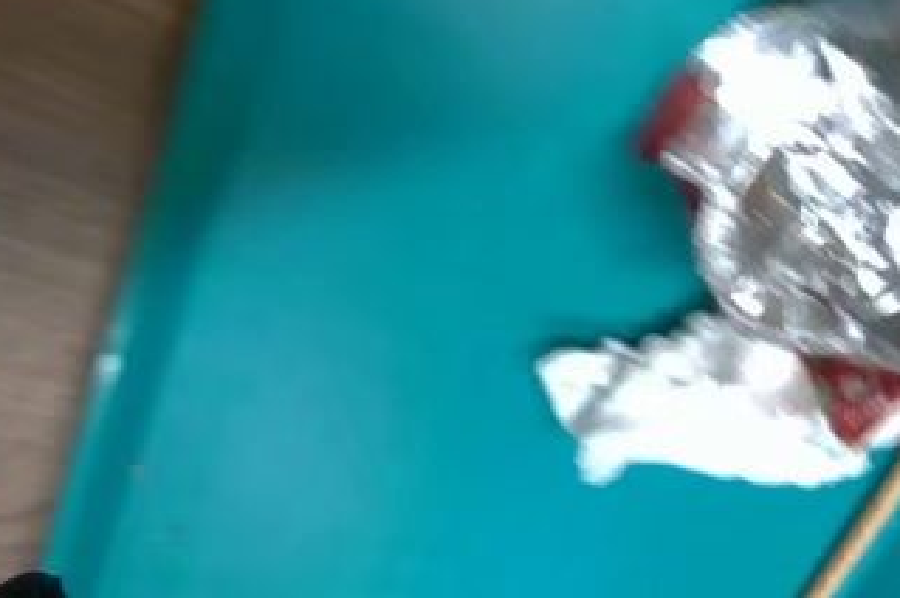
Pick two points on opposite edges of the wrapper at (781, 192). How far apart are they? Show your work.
Physical span: about 12.4 cm
Edge pixels: (714, 35), (888, 437)
Span in the image = sqrt((888 - 714)^2 + (437 - 35)^2) = 438 px
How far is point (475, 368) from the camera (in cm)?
26.6
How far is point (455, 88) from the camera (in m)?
0.225
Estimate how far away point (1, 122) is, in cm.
20.6
